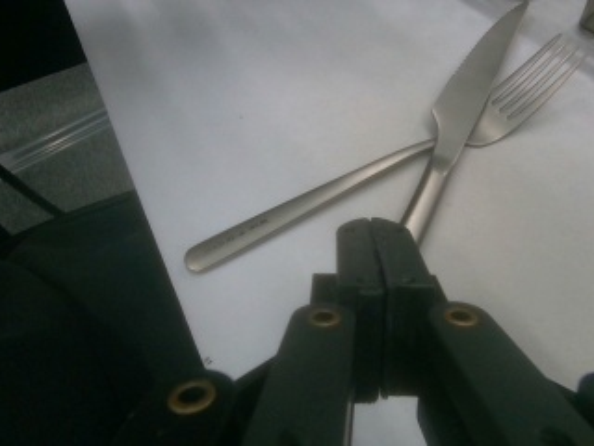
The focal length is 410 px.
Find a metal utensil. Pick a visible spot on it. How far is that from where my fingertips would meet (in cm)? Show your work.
Where the fingertips would meet: at (365, 246), depth ≈ 11.2 cm
Metal utensil: at (461, 101), depth ≈ 19.2 cm
Forward = object depth − fingertip depth = 19.2 − 11.2 = 8.0 cm
Right of the fingertips ≈ 5.2 cm
Down from the fingertips ≈ -6.5 cm
Total distance = √(forward² + right² + down²) = √(8.0² + 5.2² + (-6.5)²) = 11.5 cm
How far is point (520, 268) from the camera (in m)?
0.154
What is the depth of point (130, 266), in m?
0.227
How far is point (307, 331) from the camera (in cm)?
6.6
